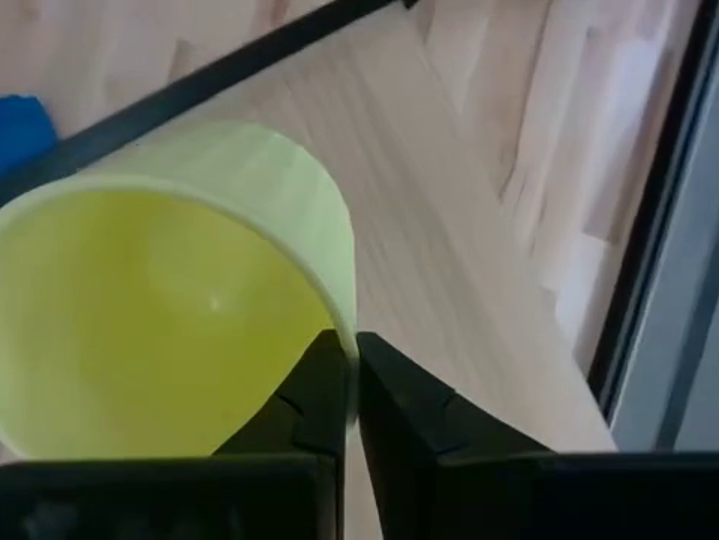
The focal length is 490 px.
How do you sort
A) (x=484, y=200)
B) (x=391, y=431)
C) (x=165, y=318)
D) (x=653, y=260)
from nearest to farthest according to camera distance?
(x=391, y=431) < (x=165, y=318) < (x=484, y=200) < (x=653, y=260)

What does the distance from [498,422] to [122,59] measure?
35.0 cm

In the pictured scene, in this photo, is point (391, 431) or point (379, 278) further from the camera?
point (379, 278)

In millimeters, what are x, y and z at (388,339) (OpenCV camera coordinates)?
(14, 34, 239)

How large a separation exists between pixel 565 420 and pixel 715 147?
362 mm

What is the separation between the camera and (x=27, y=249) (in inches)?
4.01

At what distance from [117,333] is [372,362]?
82 millimetres

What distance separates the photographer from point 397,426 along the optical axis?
0.075 m

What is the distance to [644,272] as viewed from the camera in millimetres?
447

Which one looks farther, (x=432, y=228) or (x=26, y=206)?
(x=432, y=228)

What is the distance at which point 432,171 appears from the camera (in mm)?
237

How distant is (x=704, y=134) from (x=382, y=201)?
39.4cm

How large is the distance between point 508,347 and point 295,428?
214mm

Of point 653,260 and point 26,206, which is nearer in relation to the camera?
point 26,206

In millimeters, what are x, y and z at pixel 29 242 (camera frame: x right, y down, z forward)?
(-73, -6, 101)

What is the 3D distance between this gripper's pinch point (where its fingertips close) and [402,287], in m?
0.130

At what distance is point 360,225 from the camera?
22.7 centimetres

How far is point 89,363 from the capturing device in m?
0.123

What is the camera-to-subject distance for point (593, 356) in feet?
1.497

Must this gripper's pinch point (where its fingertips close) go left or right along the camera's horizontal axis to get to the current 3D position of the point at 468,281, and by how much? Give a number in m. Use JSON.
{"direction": "right", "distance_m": 0.053}

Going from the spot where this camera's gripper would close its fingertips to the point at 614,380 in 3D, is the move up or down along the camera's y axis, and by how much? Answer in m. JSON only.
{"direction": "down", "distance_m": 0.078}

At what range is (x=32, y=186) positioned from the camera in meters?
0.157

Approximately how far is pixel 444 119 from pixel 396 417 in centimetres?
18.9

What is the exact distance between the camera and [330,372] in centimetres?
8.2

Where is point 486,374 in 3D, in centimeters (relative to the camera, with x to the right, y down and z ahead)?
(6.4, 5.3, 25.7)

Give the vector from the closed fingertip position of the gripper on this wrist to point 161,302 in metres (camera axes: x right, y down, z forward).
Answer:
(-0.061, -0.009, 0.035)

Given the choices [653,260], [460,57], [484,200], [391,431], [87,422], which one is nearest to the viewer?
[391,431]
